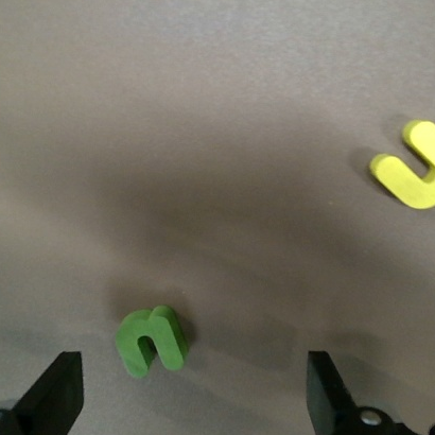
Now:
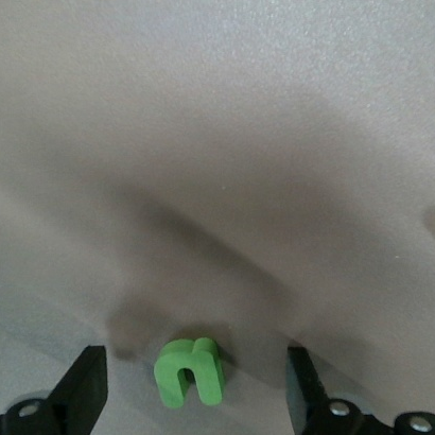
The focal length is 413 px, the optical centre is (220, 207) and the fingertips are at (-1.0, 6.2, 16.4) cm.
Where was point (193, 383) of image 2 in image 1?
[155, 351]
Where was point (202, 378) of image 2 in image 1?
[161, 344]
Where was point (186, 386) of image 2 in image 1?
[150, 356]
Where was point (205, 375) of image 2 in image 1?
[164, 341]
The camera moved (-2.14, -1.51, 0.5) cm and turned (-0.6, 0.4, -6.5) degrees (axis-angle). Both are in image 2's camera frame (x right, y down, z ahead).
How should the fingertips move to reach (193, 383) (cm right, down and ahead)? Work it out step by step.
Match in image 1: (155, 351)
Lens distortion: small
Without the rotation = (155, 351) rotated by (0.6, -0.4, 6.5) degrees = (137, 338)
Shift in x = 137 - 193 = -56 px
Pixels from centre = 137 - 220 = -83 px
Depth = (focal length · move right - pixels from centre · move ahead) / shift = (413 · (-2.14) - (-83) · 0.5) / (-56) = (-883.82 - (-41.5)) / (-56) = -842.32 / (-56) = 15.0 cm
Right of the camera = (x - centre x) · depth / focal length = (193 - 220) · 15.0 / 413 = -1.0 cm
Down from the camera = (y - centre y) · depth / focal length = (383 - 207) · 15.0 / 413 = 6.4 cm
Offset = (right, down, depth) - fingertips = (-1.0, 6.4, 15.0) - (-1.0, 6.2, 16.4) = (0.0, 0.2, -1.4) cm
Would closing now pinch that exact spot? yes
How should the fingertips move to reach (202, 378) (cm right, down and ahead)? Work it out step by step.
Match in image 1: (161, 344)
Lens distortion: small
Without the rotation = (161, 344) rotated by (0.6, -0.4, 6.5) degrees = (143, 332)
Shift in x = 143 - 202 = -59 px
Pixels from centre = 143 - 220 = -77 px
Depth = (focal length · move right - pixels from centre · move ahead) / shift = (413 · (-2.14) - (-77) · 0.5) / (-59) = (-883.82 - (-38.5)) / (-59) = -845.32 / (-59) = 14.3 cm
Right of the camera = (x - centre x) · depth / focal length = (202 - 220) · 14.3 / 413 = -0.6 cm
Down from the camera = (y - centre y) · depth / focal length = (378 - 207) · 14.3 / 413 = 5.9 cm
Offset = (right, down, depth) - fingertips = (-0.6, 5.9, 14.3) - (-1.0, 6.2, 16.4) = (0.4, -0.3, -2.1) cm
Would closing now pinch that exact spot? yes
